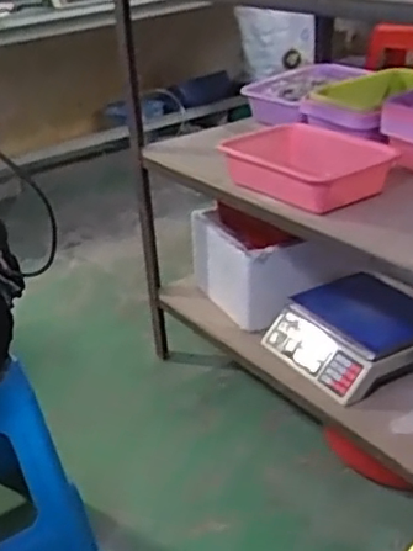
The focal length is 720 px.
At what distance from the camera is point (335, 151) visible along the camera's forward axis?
130.1 cm

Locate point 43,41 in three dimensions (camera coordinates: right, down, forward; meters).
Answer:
(-0.564, -0.807, 2.527)

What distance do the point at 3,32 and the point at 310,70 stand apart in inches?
46.61

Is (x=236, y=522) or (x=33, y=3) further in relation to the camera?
(x=33, y=3)

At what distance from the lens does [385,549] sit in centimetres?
129.5

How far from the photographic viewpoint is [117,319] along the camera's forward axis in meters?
1.984

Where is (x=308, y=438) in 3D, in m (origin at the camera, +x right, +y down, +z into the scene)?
(0.220, 0.351, 1.553)

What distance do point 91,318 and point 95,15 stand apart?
977 millimetres

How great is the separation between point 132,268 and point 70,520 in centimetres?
109.8

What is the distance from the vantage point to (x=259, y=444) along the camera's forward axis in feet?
5.106

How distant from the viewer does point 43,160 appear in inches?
109.18

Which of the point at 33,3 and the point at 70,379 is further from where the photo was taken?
the point at 33,3

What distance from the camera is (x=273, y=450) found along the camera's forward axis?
1540mm

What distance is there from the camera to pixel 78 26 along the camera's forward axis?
239.3 centimetres

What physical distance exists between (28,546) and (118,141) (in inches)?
73.41

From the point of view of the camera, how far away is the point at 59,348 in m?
1.844

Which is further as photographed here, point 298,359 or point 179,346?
point 179,346

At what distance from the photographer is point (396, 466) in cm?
120.6

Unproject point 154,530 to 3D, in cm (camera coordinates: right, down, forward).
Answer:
(-10.0, 49.6, 136.9)

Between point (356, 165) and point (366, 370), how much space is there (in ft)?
1.209

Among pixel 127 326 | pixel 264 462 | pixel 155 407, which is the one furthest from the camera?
pixel 127 326

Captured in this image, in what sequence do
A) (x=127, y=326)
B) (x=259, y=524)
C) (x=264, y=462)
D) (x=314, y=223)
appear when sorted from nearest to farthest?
(x=314, y=223) → (x=259, y=524) → (x=264, y=462) → (x=127, y=326)

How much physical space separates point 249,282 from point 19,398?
1.911 feet
